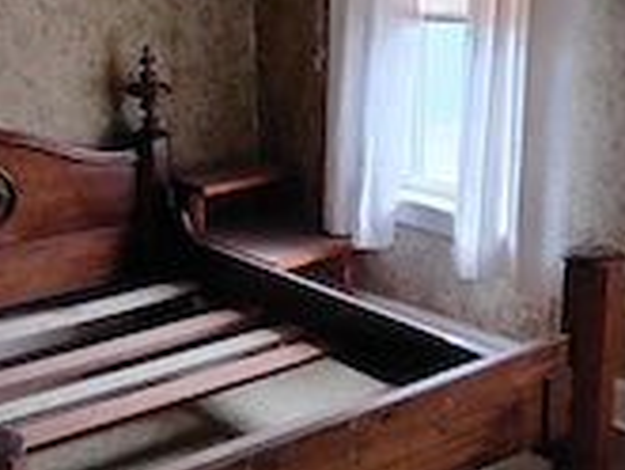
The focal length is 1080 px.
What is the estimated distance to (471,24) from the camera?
2995 millimetres

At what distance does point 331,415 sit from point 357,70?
1687 millimetres

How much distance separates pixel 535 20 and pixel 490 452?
1.23 meters

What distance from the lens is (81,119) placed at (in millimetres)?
3400

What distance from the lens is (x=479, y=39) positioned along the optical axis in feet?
9.77

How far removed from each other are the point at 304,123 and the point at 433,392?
184 cm

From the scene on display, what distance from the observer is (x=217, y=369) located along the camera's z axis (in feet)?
8.16

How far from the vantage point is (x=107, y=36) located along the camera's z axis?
11.2 feet

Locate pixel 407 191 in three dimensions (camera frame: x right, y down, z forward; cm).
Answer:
(30, -14, 351)

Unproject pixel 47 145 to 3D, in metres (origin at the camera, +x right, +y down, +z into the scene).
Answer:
(-0.78, -0.26, 3.14)

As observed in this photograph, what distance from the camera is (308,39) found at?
361 centimetres

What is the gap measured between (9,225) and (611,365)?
1742 mm

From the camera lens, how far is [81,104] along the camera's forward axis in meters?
3.39

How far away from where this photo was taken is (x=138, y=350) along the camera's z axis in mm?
2650

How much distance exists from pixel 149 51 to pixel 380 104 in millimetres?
731

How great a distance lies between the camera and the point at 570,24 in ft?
9.22

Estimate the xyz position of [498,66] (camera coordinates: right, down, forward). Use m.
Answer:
(0.49, -0.45, 2.94)

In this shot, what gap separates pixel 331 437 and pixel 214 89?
2.09 meters
